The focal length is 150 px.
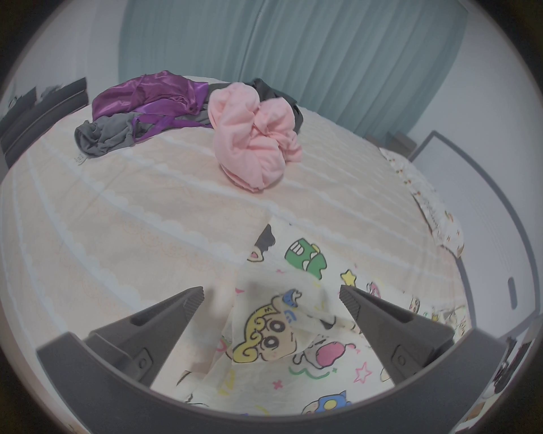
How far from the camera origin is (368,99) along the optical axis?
90.9 cm

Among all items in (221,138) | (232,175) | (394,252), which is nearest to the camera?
(221,138)

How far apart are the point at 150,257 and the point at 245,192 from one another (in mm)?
135

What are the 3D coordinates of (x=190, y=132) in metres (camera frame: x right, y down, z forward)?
(-0.167, -0.176, 0.255)

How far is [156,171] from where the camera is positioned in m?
0.173

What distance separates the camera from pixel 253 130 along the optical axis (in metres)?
0.190

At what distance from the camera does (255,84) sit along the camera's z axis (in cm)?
23.6

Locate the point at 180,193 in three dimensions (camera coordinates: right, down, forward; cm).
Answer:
(-11.3, -2.9, 16.5)

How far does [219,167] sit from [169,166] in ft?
0.251

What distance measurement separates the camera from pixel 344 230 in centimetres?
21.8

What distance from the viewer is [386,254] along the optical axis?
0.720 ft

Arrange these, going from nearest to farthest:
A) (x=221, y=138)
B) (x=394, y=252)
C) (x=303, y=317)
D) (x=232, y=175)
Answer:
(x=303, y=317), (x=221, y=138), (x=232, y=175), (x=394, y=252)

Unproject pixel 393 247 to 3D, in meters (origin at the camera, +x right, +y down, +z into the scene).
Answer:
(0.252, 0.062, 0.242)

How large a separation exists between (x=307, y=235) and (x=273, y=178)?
0.093 meters

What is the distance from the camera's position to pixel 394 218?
1.033ft

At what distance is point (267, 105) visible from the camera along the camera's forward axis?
18.7cm

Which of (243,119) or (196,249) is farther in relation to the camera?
(243,119)

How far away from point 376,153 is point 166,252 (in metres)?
1.087

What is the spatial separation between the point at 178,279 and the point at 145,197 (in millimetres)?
112

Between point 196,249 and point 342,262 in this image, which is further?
point 342,262

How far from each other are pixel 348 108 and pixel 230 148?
4.697ft

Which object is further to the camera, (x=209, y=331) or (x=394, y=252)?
(x=394, y=252)

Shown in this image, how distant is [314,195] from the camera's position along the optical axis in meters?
0.246
